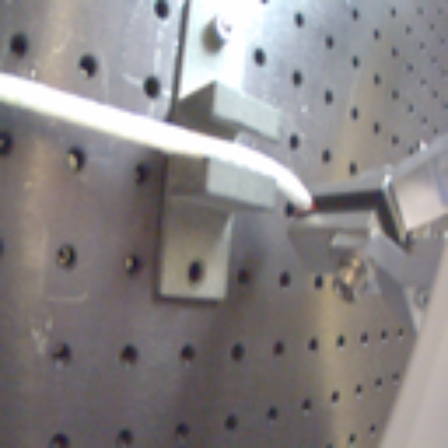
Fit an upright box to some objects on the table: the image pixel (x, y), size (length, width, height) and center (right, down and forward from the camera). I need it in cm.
gray metal bracket: [204, 197], [3.6, 3.0, 2.8], [-0.4, 0.4, 12.8] cm

